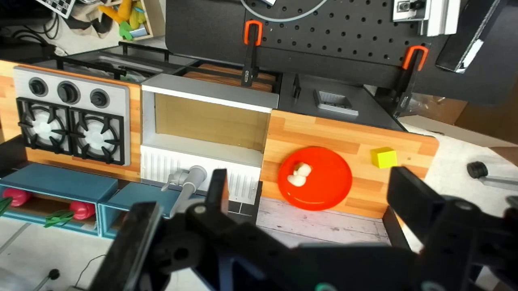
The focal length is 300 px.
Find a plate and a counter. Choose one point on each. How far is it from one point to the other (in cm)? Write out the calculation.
Plate: at (332, 182), depth ≈ 76.5 cm
Counter: at (360, 140), depth ≈ 71.5 cm
Difference across the image ≈ 12.1 cm
Depth difference = 76.5 - 71.5 = 5.0 cm
Total distance = √(difference across the image² + depth difference²) = √(12.1² + 5.0²) = 13.1 cm
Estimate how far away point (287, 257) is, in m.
0.082
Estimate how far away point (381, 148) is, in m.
0.717
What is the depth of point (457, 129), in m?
0.921
